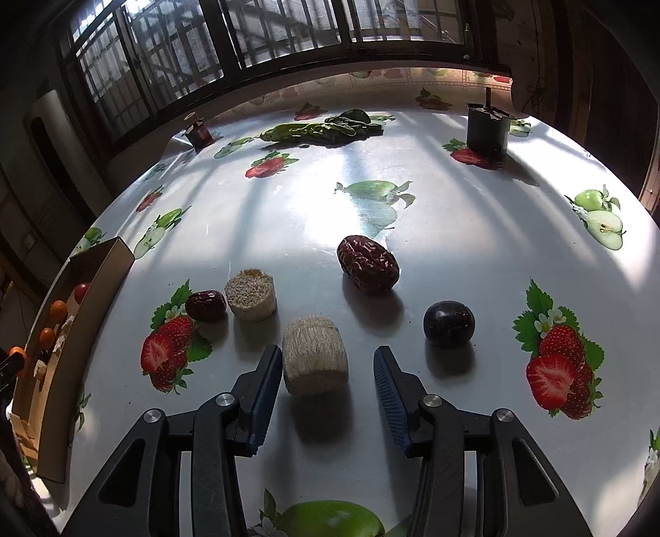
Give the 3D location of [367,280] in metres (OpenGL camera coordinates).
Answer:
(0.023, 0.003, -0.139)

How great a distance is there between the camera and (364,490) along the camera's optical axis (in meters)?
0.087

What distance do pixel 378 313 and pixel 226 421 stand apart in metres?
0.102

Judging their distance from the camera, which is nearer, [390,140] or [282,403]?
[282,403]

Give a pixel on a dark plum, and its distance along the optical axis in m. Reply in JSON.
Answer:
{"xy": [449, 322], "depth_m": 0.113}

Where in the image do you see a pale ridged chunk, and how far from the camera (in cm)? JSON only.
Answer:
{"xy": [315, 360], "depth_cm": 9.9}

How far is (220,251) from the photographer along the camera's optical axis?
211mm

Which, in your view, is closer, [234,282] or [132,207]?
[234,282]

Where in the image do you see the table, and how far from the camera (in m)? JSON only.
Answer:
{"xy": [453, 231], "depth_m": 0.171}

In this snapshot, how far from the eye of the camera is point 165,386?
138 millimetres

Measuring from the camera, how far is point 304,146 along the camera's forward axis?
328mm

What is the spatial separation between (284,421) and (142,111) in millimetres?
2057

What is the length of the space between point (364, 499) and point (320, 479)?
23 millimetres

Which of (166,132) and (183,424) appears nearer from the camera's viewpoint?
(183,424)

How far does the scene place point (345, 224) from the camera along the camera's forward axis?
197 mm

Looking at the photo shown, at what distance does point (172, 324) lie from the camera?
17.1 centimetres

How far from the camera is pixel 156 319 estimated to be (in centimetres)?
17.7

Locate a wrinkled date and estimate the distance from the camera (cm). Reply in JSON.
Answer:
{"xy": [368, 264], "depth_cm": 13.9}

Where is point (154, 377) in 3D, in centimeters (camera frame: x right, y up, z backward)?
(-12.3, -6.7, -14.4)

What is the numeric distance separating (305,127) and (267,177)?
12.7cm

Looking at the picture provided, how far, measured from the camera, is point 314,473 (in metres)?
0.096
